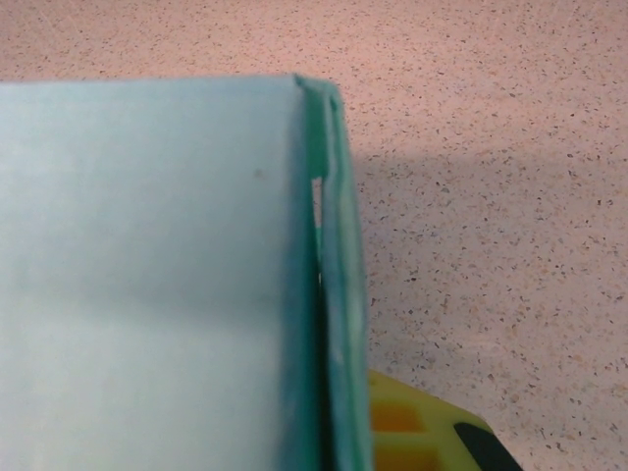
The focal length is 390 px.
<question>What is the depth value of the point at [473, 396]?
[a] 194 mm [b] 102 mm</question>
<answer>a</answer>
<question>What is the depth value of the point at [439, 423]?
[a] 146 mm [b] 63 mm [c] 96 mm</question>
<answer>b</answer>
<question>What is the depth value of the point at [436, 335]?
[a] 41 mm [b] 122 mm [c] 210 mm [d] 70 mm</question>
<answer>c</answer>
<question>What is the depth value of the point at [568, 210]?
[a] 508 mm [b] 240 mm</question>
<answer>b</answer>
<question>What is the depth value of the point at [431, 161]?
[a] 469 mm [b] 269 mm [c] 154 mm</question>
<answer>b</answer>
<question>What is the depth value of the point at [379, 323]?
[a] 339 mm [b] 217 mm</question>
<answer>b</answer>
